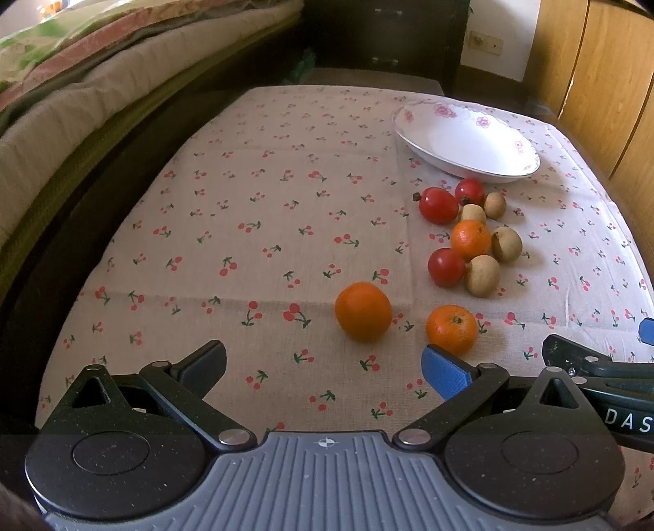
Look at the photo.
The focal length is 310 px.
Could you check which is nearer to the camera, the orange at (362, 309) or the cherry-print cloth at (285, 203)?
The orange
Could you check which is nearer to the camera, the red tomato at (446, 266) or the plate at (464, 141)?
The red tomato
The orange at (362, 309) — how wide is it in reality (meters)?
~0.035 meters
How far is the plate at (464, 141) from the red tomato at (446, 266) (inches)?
~9.1 inches
